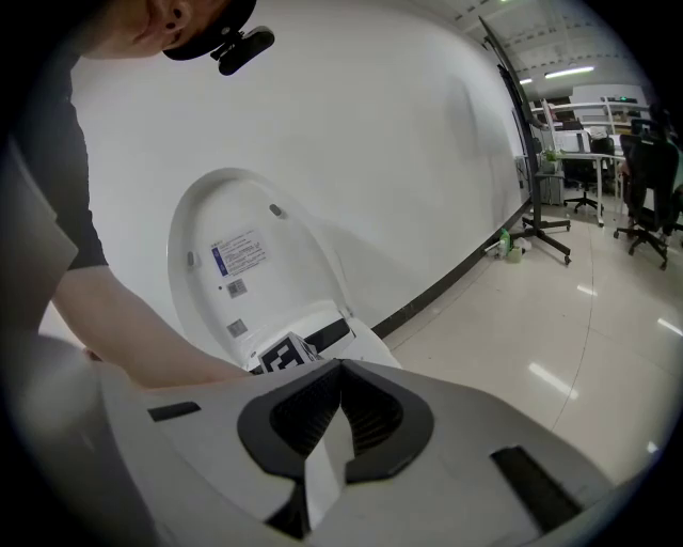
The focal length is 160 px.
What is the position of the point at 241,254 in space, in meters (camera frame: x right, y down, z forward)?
(-0.268, -0.050, 0.385)

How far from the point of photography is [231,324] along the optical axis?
0.38 meters

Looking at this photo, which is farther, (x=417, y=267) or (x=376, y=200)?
(x=417, y=267)

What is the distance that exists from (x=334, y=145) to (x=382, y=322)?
876 millimetres

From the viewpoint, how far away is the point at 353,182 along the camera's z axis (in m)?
0.60

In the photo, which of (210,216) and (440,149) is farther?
(440,149)

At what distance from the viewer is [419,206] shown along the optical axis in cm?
75.7

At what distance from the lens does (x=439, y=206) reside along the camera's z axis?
80.5 centimetres

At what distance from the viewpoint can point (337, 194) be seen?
59.0cm

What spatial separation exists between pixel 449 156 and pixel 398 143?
1.372ft

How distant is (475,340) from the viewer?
661 mm

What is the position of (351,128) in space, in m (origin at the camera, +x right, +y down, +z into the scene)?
(0.036, -0.595, 0.530)

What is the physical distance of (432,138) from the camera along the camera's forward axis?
674 millimetres

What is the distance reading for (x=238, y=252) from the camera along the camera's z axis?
1.254ft

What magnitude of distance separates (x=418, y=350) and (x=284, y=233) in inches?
33.56

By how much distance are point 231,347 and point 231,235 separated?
12.14 inches

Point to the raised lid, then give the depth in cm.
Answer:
[251, 267], 39.4 cm
